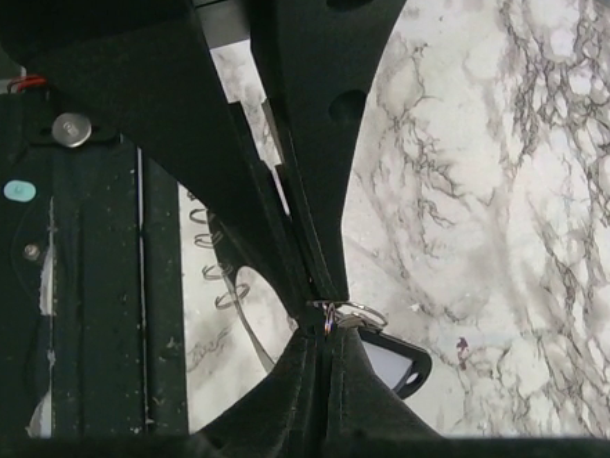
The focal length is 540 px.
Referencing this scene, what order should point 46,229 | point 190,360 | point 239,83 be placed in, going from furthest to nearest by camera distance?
point 239,83 → point 46,229 → point 190,360

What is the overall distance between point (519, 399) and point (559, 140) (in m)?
0.227

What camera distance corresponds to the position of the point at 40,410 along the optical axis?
15.25 inches

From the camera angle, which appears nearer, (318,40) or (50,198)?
(318,40)

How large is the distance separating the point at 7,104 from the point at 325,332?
42.4 centimetres

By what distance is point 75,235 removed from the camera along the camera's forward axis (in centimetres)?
42.9

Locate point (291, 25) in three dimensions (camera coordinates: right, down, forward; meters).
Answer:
(-0.002, -0.027, 0.075)

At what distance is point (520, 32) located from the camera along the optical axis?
0.497 meters

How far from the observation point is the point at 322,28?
78mm

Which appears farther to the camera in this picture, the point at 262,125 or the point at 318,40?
the point at 262,125

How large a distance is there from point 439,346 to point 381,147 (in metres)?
0.171

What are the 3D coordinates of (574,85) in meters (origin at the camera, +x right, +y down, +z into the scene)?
(0.246, -0.131, 0.482)

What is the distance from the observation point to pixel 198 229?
434 millimetres

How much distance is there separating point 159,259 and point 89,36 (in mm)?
375

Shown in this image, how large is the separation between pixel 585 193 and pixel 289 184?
41.0 cm

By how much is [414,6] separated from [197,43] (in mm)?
480

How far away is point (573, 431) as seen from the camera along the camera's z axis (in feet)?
1.265

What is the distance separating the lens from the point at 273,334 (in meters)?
0.407

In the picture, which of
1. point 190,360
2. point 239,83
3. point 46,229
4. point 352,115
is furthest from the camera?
point 239,83

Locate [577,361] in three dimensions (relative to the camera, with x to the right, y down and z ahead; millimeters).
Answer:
(214, 104, 402)

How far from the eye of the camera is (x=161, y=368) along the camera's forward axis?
40.3 centimetres

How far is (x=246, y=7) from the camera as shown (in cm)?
9.4

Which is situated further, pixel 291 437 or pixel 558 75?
pixel 558 75
